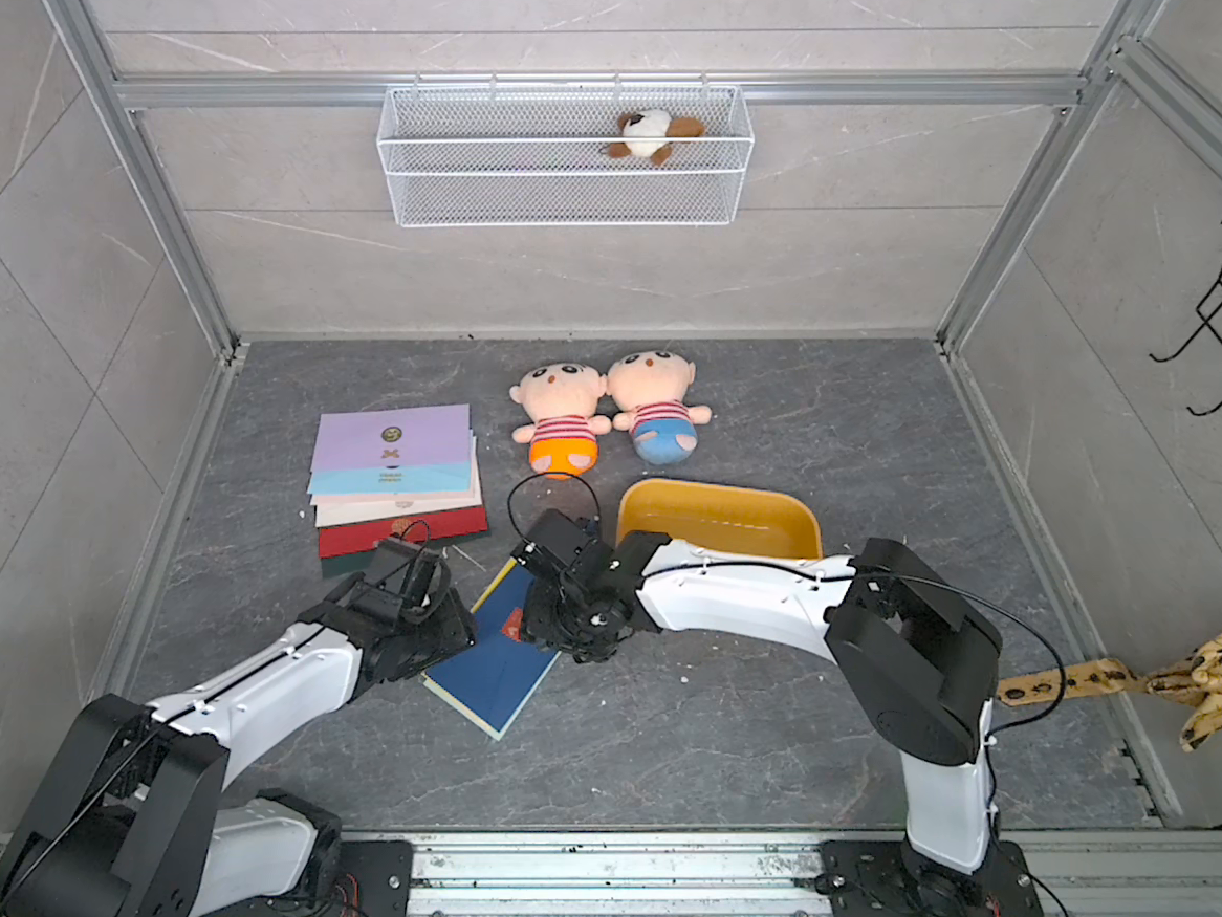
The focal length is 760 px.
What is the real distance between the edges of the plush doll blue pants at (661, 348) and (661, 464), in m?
0.17
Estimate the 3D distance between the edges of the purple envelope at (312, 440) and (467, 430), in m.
0.23
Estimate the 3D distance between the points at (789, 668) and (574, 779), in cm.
28.0
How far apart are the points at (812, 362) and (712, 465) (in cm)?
27.1
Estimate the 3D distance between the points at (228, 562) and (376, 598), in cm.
37.7
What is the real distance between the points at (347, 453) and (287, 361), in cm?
23.1
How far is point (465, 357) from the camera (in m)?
1.21
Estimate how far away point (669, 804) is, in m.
0.80
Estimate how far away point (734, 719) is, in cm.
85.5
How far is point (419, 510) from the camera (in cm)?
102.7
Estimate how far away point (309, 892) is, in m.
0.67
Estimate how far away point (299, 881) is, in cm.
63.4
